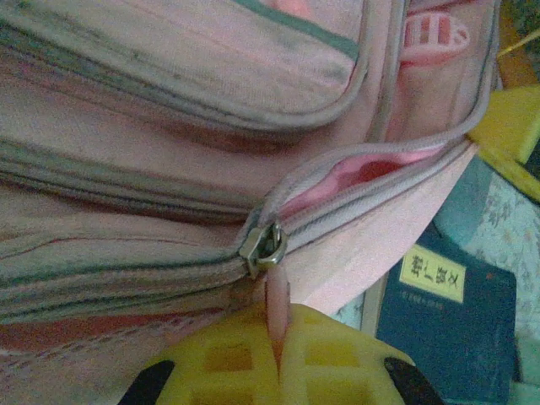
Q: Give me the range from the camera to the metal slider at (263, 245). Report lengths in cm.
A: It's about 9.3 cm away.
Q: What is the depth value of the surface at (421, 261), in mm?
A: The camera is 251 mm from the surface at (421, 261).
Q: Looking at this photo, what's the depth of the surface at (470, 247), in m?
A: I'd estimate 0.335 m.
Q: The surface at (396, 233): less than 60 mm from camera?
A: nope
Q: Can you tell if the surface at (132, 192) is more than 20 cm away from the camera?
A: nope
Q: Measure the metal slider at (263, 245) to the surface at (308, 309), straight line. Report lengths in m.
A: Looks like 0.021 m.
